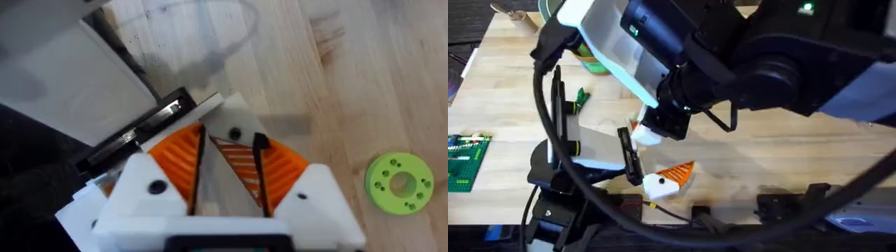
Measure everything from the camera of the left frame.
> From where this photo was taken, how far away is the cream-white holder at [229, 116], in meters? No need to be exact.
0.20m
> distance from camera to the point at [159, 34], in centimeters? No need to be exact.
38cm
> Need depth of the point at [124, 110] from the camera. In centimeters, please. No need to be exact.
18cm
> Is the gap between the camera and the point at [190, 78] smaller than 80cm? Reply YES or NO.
YES
